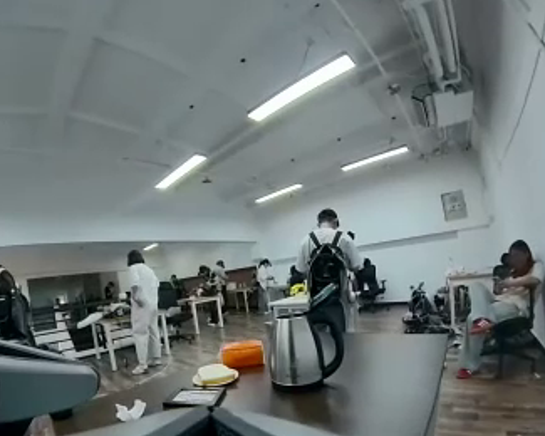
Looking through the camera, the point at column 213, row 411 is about 0.081 meters away.
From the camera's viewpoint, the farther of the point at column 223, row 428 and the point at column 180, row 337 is the point at column 180, row 337.
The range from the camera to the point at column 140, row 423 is 0.066 meters.
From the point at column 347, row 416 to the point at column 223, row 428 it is 0.348 meters.
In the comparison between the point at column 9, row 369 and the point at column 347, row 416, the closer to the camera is the point at column 9, row 369.
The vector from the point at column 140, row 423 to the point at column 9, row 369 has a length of 0.081 meters.
